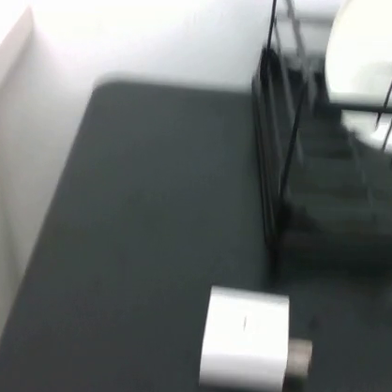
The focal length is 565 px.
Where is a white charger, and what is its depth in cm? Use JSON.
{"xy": [245, 338], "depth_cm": 36.2}
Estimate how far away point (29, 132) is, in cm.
80.8
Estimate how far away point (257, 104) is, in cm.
66.8
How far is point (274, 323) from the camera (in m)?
0.374
